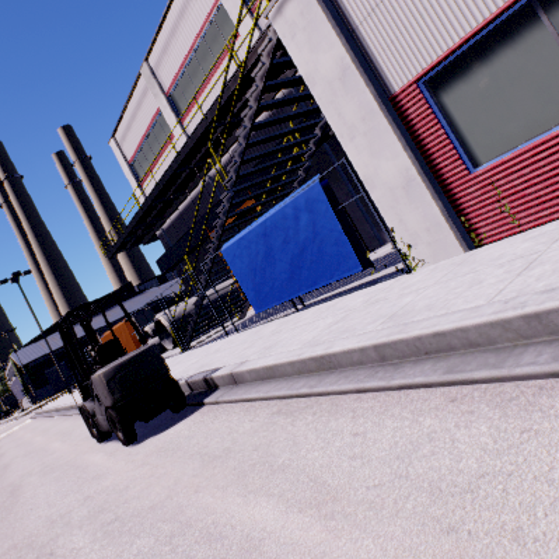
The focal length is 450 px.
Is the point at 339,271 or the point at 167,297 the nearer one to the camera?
the point at 339,271

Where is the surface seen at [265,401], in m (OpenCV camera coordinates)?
(-0.20, 1.38, 5.24)

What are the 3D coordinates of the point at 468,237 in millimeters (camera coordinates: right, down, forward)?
(2692, -636, 6964)

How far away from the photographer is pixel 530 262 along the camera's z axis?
433 centimetres

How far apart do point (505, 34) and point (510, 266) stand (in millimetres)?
3139

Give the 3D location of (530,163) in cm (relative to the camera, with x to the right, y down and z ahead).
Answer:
(307, -147, 603)

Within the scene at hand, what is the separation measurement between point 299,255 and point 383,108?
352 centimetres

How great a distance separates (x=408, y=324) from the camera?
13.8 feet

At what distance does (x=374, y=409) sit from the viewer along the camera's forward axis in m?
3.55

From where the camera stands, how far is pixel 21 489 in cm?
732

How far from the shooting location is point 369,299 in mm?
6722

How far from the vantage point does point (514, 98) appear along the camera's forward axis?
5942 millimetres

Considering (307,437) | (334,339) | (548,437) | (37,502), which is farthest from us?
(37,502)

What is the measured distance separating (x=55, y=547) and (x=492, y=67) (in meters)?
7.21

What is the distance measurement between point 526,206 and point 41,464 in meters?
9.76

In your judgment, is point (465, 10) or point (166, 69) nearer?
point (465, 10)

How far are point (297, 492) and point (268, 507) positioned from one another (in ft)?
0.68

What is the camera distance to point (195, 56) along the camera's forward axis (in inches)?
844

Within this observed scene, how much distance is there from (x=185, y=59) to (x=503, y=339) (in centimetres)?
2275

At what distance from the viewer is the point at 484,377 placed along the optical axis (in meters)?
3.11

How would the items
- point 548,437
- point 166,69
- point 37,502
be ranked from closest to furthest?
point 548,437 → point 37,502 → point 166,69

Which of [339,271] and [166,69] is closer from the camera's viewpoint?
[339,271]

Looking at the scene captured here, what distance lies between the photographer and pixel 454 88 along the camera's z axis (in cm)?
636
